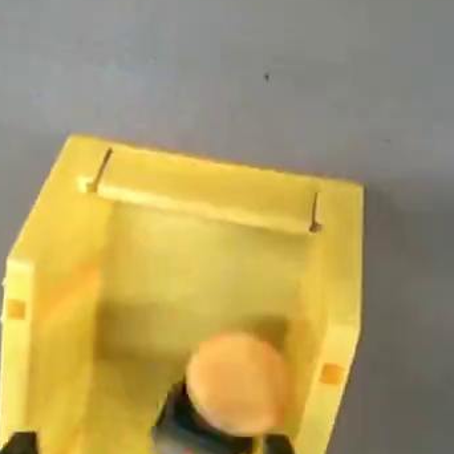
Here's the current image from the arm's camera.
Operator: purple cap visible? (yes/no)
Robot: No
Operator: Give a pixel on the yellow-orange cap, and its distance along the optical axis in centimetres.
Robot: (230, 390), 19.9 centimetres
